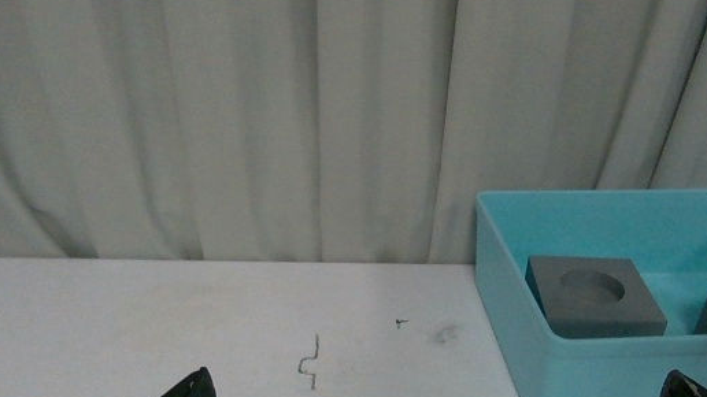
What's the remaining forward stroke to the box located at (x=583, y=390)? Roughly 203 millimeters ahead of the tips.
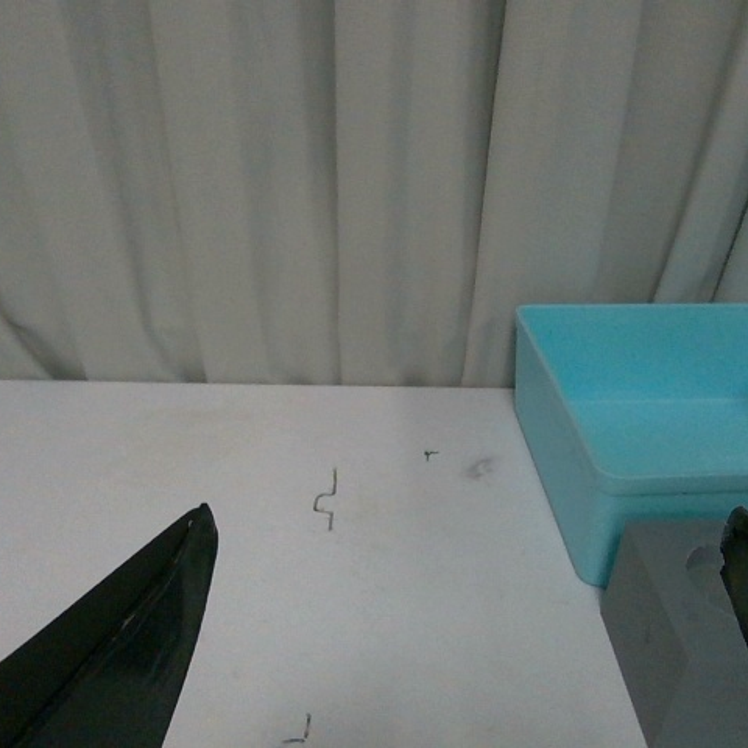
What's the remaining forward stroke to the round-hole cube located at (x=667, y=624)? Roughly 120 millimeters ahead of the tips.
